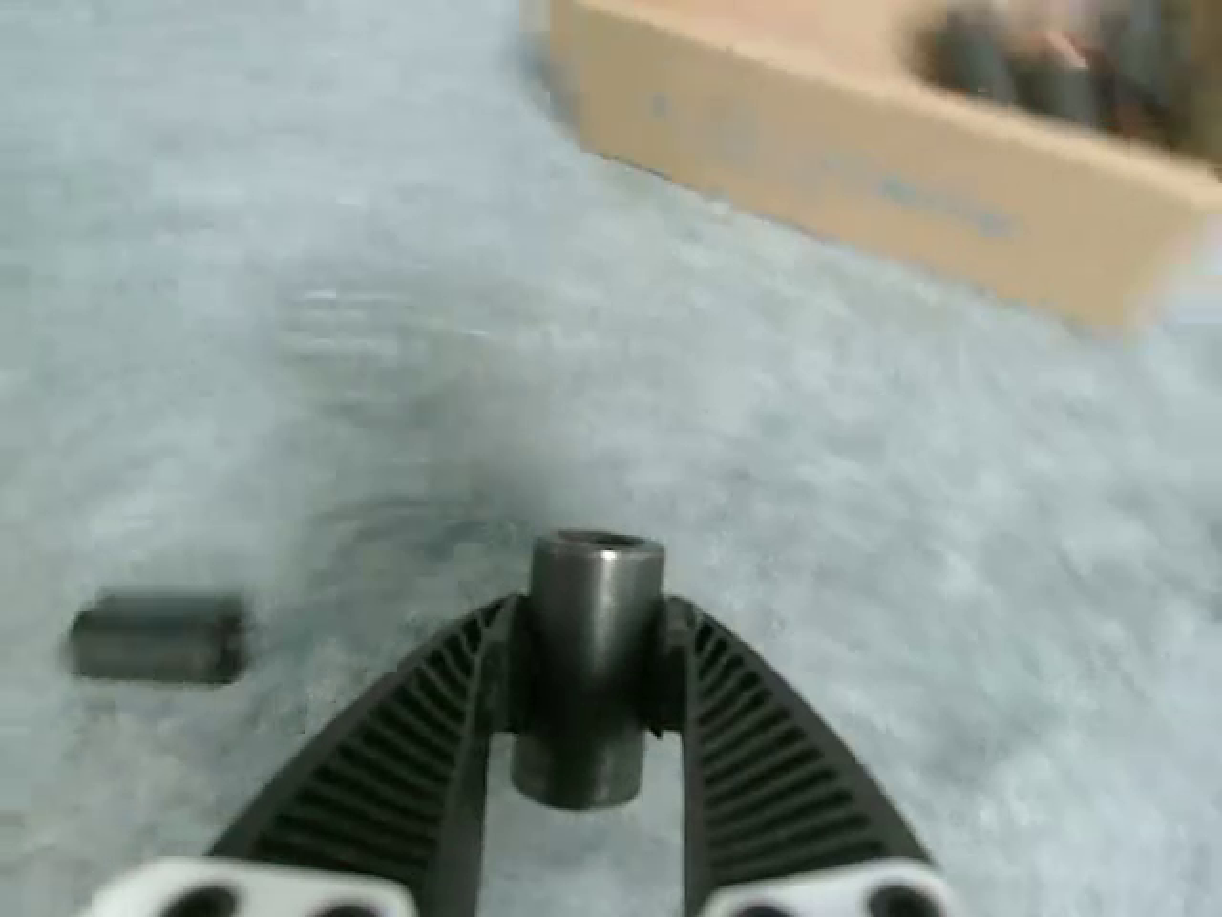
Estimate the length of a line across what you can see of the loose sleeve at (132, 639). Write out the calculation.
True span ≈ 4.0 cm
Edge pixels: (67, 639), (245, 639)
Apparent span = 245 − 67 = 178 px
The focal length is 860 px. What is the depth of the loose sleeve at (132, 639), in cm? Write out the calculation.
Distance = focal length × true span / apparent span = 860 × 4.0 / 178 = 19.3 cm
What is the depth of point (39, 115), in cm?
27.1
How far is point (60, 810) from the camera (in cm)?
18.7
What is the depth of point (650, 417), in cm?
21.1
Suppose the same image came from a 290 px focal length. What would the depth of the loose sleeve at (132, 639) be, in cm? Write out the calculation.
Distance = focal length × true span / apparent span = 290 × 4.0 / 178 = 6.5 cm
